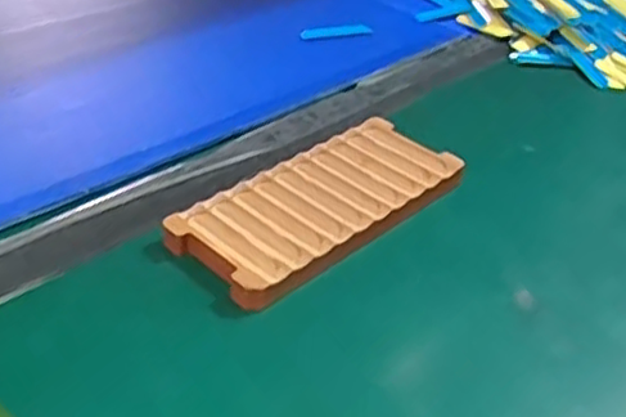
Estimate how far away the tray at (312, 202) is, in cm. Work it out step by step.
Edges: (210, 271), (452, 153)
True span ~ 15.5 cm
Span in pixels = sqrt((452 - 210)**2 + (271 - 153)**2) = 269 px
Focal length ~ 800 px
Distance = focal length * true span / span in pixels = 800 * 15.5 / 269 = 46.1 cm
